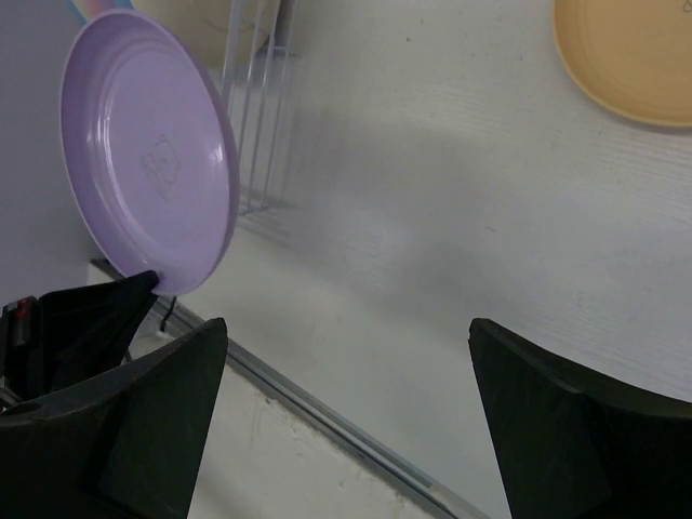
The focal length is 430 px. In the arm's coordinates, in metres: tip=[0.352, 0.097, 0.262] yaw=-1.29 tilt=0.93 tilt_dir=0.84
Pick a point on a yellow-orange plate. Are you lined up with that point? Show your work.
Yellow-orange plate: pixel (625, 49)
Where the gripper would land if lowered vertically: (530, 263)
Error right in the image ~ 0.065 m
Error up in the image ~ 0.163 m
Image right, in the arm's axes = (cos(yaw), sin(yaw)) = (cos(-1.29), sin(-1.29)) = (0.277, -0.961)
Image up, in the arm's axes = (-sin(yaw), cos(yaw)) = (0.961, 0.277)
Move = error right * image right + error up * image up = 0.065 * (0.277, -0.961) + 0.163 * (0.961, 0.277) = (0.175, -0.017) m
New position = tip + move = (0.352, 0.097) + (0.175, -0.017) = (0.527, 0.080) m
Length of the move = sqrt(0.175**2 + (-0.017)**2) = 0.176 m
Lined up (within 0.02 m)? 0.176 >= 0.02, so no
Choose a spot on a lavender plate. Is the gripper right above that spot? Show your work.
Lavender plate: pixel (149, 151)
Where the gripper would land if lowered vertically: (530, 263)
Error right in the image ~ -0.233 m
Error up in the image ~ 0.093 m
Image right, in the arm's axes = (cos(yaw), sin(yaw)) = (cos(-1.29), sin(-1.29)) = (0.277, -0.961)
Image up, in the arm's axes = (-sin(yaw), cos(yaw)) = (0.961, 0.277)
Move = error right * image right + error up * image up = -0.233 * (0.277, -0.961) + 0.093 * (0.961, 0.277) = (0.025, 0.250) m
New position = tip + move = (0.352, 0.097) + (0.025, 0.250) = (0.377, 0.347) m
Length of the move = sqrt(0.025**2 + 0.250**2) = 0.251 m
Lined up (within 0.02 m)? 0.251 >= 0.02, so no
